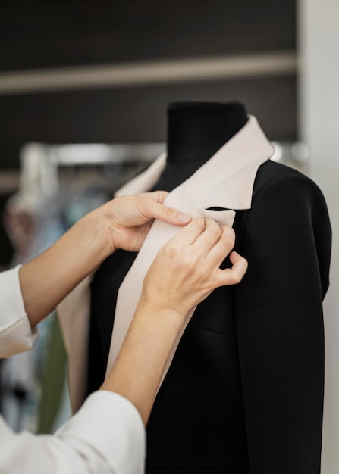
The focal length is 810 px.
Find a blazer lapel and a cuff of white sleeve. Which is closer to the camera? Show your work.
Blazer lapel: at (193, 201), depth ≈ 120.9 cm
Cuff of white sleeve: at (109, 431), depth ≈ 97.8 cm
Depths: 97.8 < 120.9
Closer: cuff of white sleeve
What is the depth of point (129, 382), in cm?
102.7
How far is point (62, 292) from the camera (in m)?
1.328
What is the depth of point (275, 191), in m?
1.147
